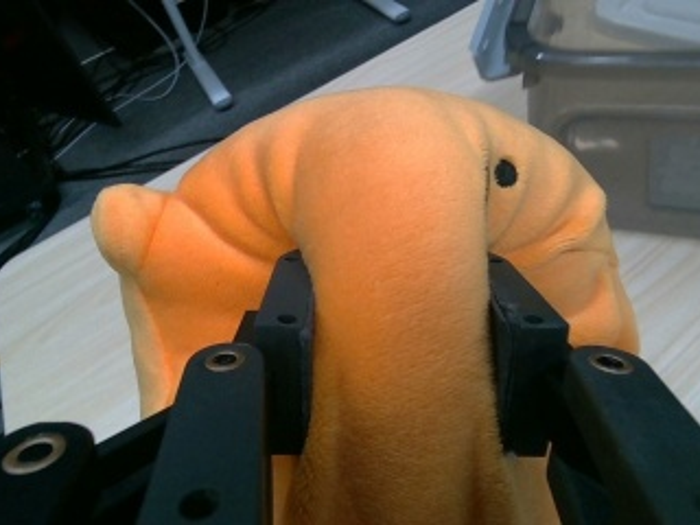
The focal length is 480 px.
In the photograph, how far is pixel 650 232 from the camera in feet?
0.97

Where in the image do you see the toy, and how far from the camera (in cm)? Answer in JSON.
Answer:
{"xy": [399, 250], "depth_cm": 8.4}

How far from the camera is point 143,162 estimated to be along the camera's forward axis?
1582 mm

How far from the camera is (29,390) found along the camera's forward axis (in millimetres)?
322

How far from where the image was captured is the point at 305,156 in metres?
0.10

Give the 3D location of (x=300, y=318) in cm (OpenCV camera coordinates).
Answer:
(-0.8, 0.9, 7.9)

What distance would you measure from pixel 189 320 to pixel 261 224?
3.6 cm

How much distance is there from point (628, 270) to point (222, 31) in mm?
2174

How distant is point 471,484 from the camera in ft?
0.27

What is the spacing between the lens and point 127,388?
0.31m

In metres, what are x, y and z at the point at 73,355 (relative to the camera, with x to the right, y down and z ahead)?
(-0.197, 0.066, 0.333)

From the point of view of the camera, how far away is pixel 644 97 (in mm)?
215

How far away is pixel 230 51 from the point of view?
192.9 centimetres

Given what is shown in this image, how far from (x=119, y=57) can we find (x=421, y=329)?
2377mm

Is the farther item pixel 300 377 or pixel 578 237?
pixel 578 237

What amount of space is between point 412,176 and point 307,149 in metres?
0.02

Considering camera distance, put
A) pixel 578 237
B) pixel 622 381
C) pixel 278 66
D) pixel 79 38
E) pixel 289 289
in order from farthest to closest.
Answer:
pixel 79 38
pixel 278 66
pixel 578 237
pixel 289 289
pixel 622 381

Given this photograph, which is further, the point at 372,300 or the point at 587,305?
the point at 587,305
